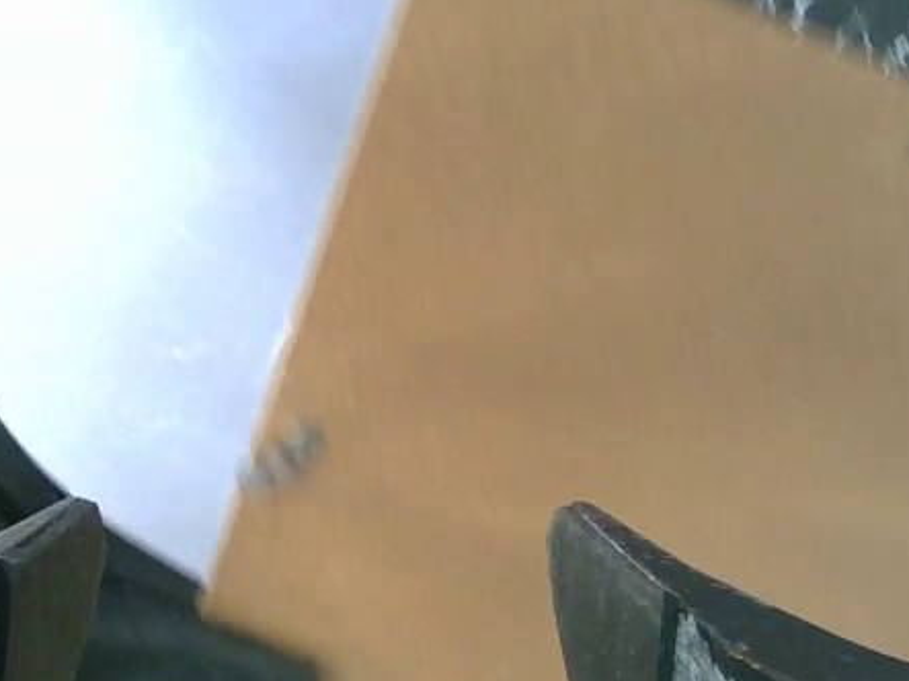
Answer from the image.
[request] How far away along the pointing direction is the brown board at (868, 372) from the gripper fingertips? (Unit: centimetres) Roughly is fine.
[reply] 6 centimetres
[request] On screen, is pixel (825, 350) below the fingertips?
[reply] no
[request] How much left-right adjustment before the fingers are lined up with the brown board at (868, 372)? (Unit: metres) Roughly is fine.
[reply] right: 0.13 metres
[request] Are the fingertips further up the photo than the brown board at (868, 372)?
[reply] no
